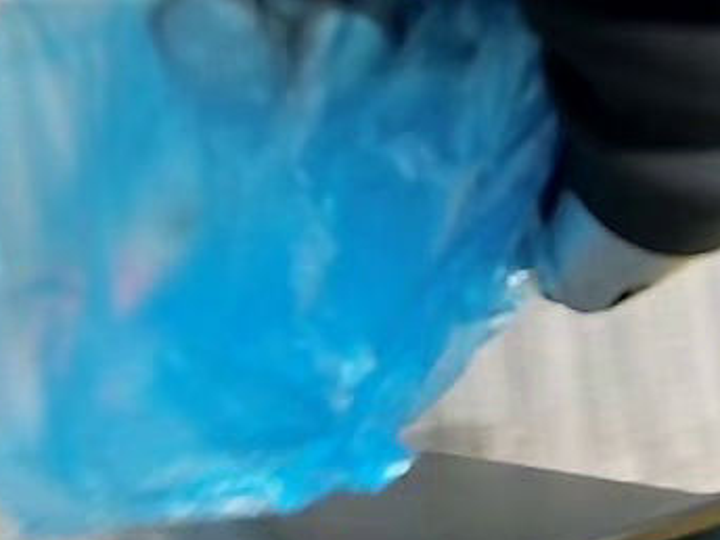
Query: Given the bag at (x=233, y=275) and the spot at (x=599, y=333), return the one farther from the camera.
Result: The spot at (x=599, y=333)
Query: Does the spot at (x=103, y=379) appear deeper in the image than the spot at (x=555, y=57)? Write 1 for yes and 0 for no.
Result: 1
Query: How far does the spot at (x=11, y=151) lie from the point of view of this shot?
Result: Roughly 90mm
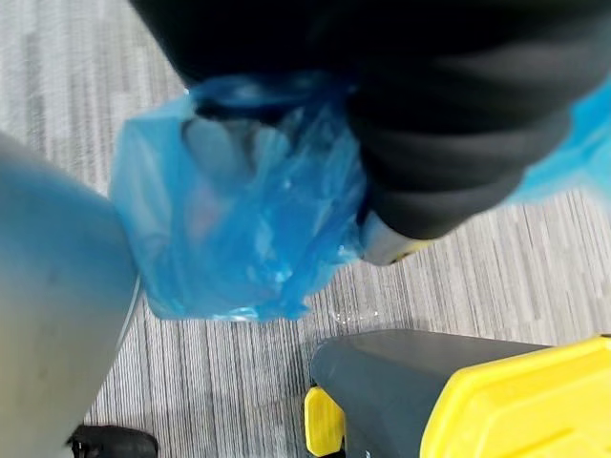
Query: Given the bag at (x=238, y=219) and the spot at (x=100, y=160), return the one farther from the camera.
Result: The spot at (x=100, y=160)
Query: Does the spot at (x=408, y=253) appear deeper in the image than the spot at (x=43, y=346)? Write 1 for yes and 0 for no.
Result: 1
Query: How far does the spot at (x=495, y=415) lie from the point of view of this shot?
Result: Roughly 252mm
